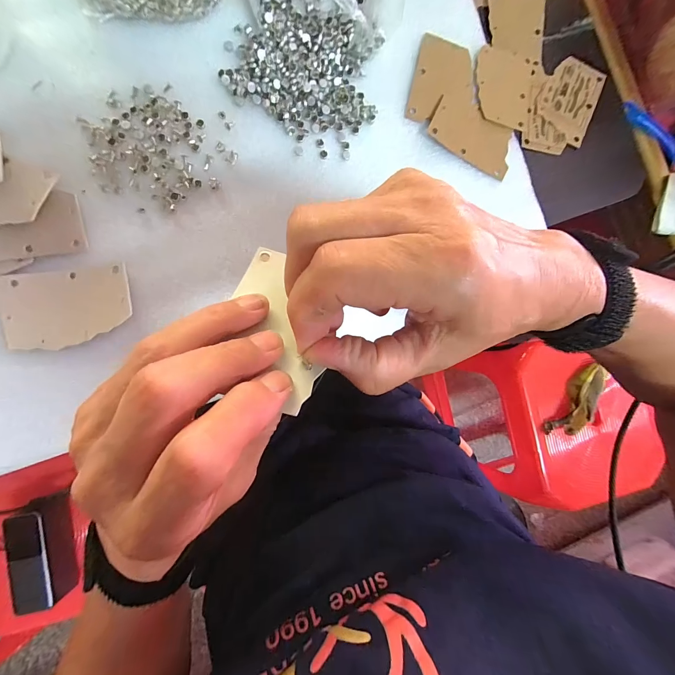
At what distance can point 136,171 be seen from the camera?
0.807 feet

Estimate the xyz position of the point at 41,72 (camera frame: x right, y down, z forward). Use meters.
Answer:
(-0.221, -0.197, 0.242)

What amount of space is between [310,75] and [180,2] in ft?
0.360

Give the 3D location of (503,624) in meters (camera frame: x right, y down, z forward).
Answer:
(0.078, 0.135, 0.152)

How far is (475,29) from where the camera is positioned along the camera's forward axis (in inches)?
11.41

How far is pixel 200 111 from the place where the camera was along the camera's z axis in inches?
10.01

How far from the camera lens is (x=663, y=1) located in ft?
1.075

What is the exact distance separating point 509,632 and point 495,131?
0.350 metres

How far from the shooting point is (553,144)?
0.304m

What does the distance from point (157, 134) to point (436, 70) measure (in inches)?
9.44

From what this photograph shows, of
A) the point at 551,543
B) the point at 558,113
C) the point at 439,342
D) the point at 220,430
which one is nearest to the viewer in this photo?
the point at 220,430

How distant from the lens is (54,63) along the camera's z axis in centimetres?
24.3

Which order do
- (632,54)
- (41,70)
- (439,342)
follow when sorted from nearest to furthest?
1. (439,342)
2. (41,70)
3. (632,54)

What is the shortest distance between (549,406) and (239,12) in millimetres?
692

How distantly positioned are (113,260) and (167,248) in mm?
39

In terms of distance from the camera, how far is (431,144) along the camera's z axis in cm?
27.7

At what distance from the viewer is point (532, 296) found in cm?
13.2

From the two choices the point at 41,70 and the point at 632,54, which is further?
the point at 632,54

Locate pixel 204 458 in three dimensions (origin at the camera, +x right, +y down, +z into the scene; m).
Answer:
(-0.040, 0.036, 0.097)

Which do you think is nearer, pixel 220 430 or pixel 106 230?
pixel 220 430

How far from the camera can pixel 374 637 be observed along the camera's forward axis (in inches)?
5.87

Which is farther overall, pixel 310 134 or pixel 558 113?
pixel 558 113

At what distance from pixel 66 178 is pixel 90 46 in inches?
4.25
